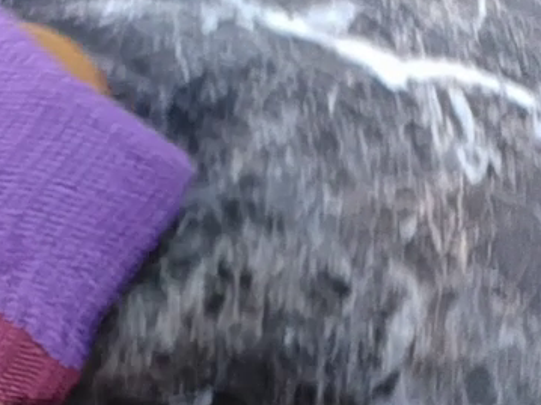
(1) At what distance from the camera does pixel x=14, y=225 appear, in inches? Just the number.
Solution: 3.0
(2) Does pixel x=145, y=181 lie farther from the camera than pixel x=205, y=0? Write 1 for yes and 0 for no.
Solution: 0
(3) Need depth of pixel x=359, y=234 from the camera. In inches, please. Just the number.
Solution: 3.9
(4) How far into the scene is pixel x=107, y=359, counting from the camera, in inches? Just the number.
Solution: 3.4
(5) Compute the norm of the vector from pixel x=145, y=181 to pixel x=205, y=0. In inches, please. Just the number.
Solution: 1.8
